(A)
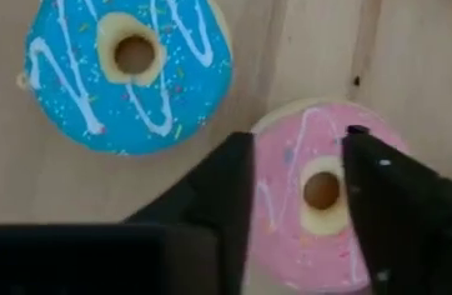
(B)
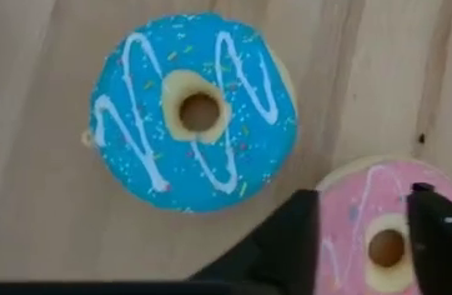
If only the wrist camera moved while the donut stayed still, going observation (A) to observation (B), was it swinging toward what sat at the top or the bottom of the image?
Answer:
the top
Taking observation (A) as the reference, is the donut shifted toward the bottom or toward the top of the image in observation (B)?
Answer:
toward the bottom
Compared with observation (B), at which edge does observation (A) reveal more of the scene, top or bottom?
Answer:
bottom
